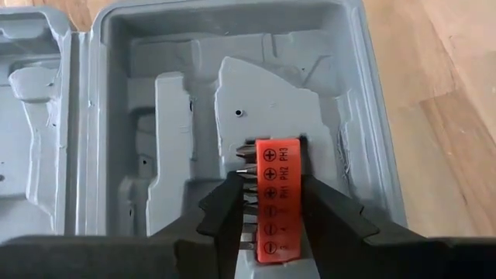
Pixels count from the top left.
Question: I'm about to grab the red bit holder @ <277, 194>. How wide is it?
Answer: My estimate is 0.6in.

